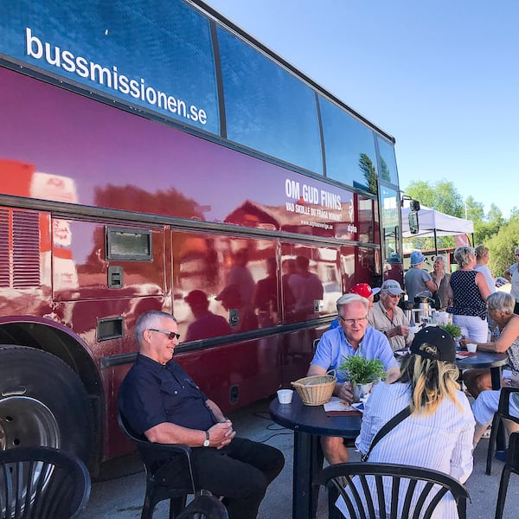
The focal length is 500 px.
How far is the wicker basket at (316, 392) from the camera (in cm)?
295.1
